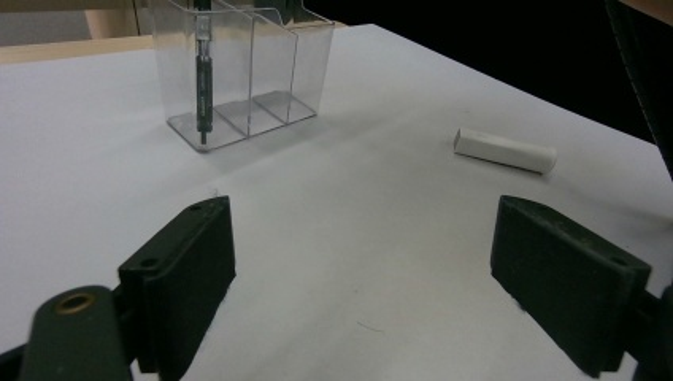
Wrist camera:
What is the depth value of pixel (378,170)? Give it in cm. It's about 28.7 centimeters away.
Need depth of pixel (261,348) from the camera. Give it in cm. 16.0 centimeters, roughly.
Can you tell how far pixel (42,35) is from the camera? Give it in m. Close to 1.645 meters.
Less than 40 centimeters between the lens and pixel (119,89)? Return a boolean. True
